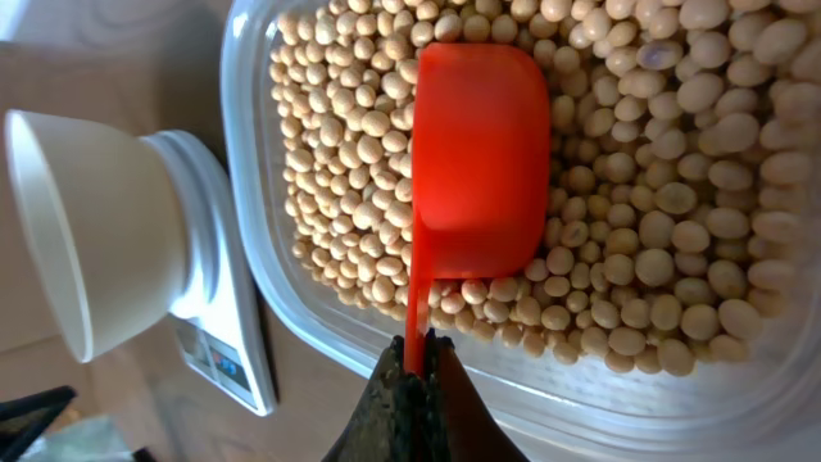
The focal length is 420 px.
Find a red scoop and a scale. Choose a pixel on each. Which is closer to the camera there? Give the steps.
Red scoop: pixel (482, 111), depth ≈ 8.9 cm
Scale: pixel (214, 307), depth ≈ 31.1 cm
Comparison: 8.9 < 31.1
Closer to the camera: red scoop
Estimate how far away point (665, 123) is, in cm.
8.0
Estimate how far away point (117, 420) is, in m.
0.835
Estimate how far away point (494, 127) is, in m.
0.089
